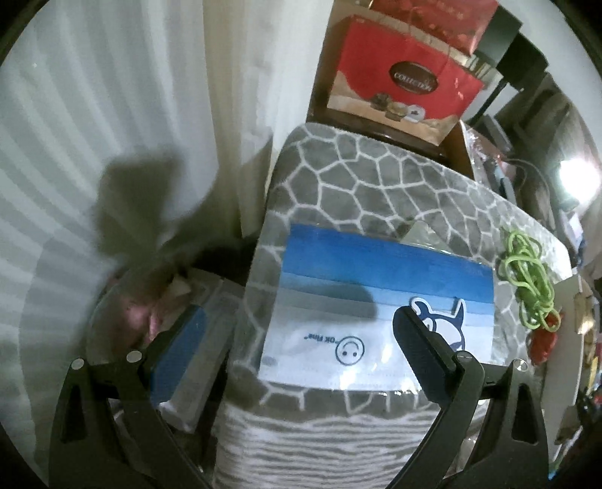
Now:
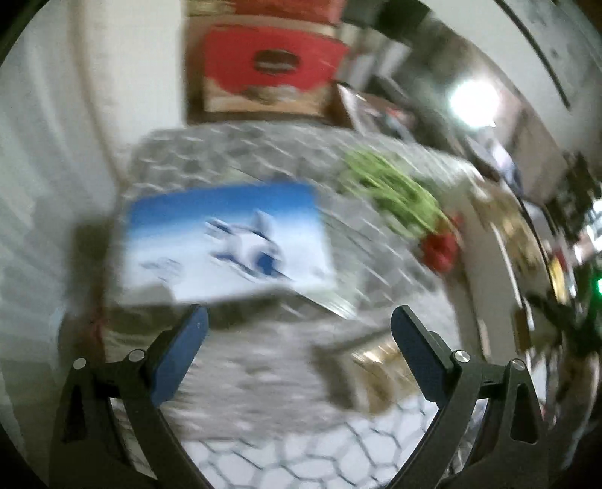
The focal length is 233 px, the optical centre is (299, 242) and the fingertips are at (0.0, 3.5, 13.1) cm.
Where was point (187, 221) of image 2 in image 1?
[376, 285]
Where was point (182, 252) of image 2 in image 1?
[367, 328]
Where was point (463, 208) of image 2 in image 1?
[565, 303]
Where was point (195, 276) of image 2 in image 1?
[380, 362]
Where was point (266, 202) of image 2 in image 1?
[458, 282]
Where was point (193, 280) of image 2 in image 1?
[377, 367]
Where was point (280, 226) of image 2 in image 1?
[469, 316]
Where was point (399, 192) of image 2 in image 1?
[534, 282]
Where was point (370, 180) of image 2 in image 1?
[518, 266]
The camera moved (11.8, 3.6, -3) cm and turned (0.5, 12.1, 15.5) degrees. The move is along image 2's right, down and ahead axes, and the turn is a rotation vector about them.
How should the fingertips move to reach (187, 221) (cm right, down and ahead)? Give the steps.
Same point in image 1: (376, 285)
Lens distortion: too large to triangulate
Depth by eye ≈ 16.8 cm
Right of the camera ≈ -8.8 cm
Down from the camera ≈ -1.7 cm
Offset = (right, down, depth) - fingertips = (-8.8, -1.7, 16.8) - (0.0, 3.5, 13.1) = (-8.8, -5.2, 3.7) cm
Would the fingertips close on that exact spot? no
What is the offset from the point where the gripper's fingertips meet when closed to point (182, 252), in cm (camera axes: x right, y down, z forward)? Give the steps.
Same point in image 1: (367, 328)
Lens distortion: too large to triangulate
Depth by eye ≈ 15.7 cm
Right of the camera ≈ -8.7 cm
Down from the camera ≈ 0.7 cm
Offset = (right, down, depth) - fingertips = (-8.7, 0.7, 15.7) - (0.0, 3.5, 13.1) = (-8.7, -2.8, 2.6) cm
Would the fingertips close on that exact spot? no
